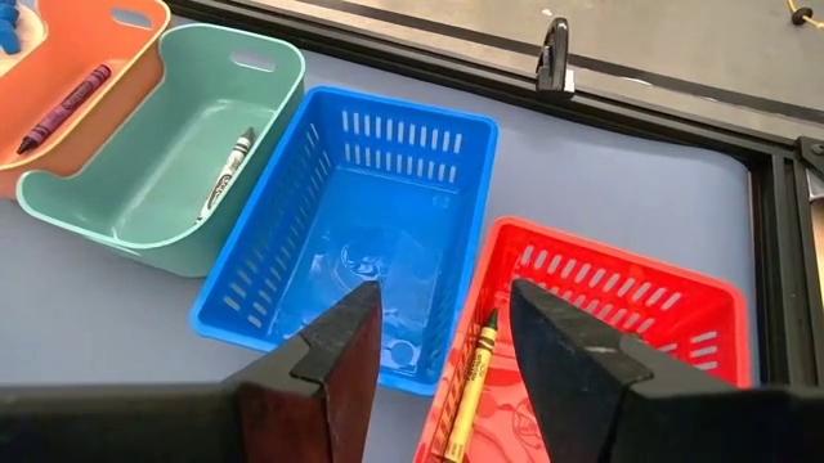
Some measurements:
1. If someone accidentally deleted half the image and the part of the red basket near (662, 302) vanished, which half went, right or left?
Right.
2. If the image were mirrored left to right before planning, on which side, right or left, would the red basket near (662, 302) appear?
Left.
